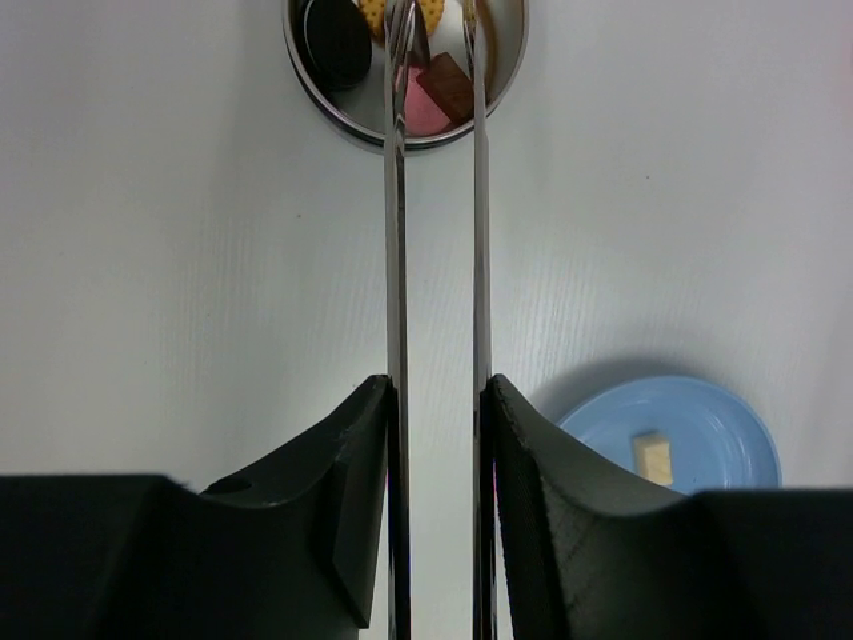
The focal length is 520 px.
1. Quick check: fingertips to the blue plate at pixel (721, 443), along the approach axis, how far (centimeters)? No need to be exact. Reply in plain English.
The approach depth from the fingertips to the blue plate at pixel (721, 443) is about 9 cm.
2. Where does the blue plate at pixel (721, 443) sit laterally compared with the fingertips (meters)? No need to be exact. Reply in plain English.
The side-to-side move that centers the gripper on the blue plate at pixel (721, 443) is 0.21 m right.
